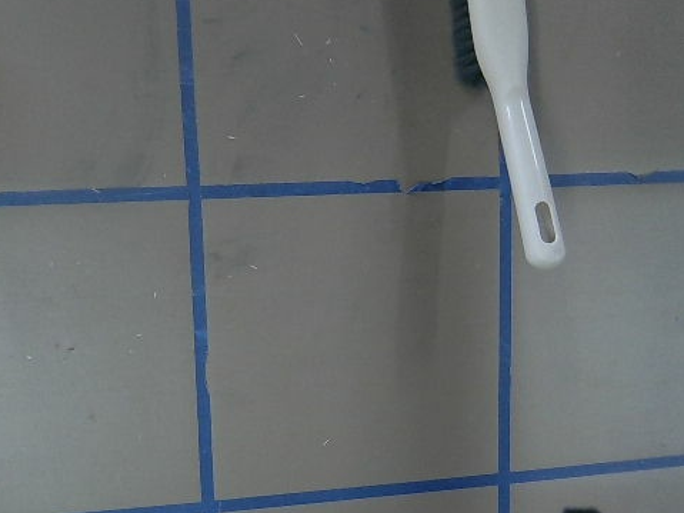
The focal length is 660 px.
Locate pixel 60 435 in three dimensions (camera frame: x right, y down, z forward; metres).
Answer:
(-0.207, 0.131, 0.471)

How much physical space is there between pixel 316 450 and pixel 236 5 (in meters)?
0.335

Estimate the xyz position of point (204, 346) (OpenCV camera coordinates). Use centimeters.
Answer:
(-10.2, 6.7, 48.6)

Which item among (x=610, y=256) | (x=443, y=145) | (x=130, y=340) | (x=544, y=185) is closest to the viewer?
(x=544, y=185)

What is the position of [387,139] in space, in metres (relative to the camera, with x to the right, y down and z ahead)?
(0.034, -0.087, 0.501)

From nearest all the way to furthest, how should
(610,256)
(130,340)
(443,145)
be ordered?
(130,340) < (443,145) < (610,256)

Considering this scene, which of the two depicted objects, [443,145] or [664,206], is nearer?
[443,145]

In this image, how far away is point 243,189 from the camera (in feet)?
1.586

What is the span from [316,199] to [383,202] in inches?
2.01

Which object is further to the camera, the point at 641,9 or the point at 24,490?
the point at 641,9

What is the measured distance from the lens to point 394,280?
0.511 metres

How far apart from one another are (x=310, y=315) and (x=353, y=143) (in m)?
0.132

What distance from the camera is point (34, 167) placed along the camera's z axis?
0.454 meters

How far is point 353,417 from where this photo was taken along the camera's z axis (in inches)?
20.20

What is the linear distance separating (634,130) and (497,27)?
160mm

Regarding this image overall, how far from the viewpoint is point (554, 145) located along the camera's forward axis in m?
0.527

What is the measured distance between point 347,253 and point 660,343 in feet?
0.900

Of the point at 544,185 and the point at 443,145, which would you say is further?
the point at 443,145

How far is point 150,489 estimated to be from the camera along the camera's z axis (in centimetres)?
48.7

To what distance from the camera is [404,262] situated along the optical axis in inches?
20.13

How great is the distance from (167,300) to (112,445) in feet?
0.382

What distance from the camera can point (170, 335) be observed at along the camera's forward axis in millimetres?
481

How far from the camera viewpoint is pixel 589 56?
526 millimetres
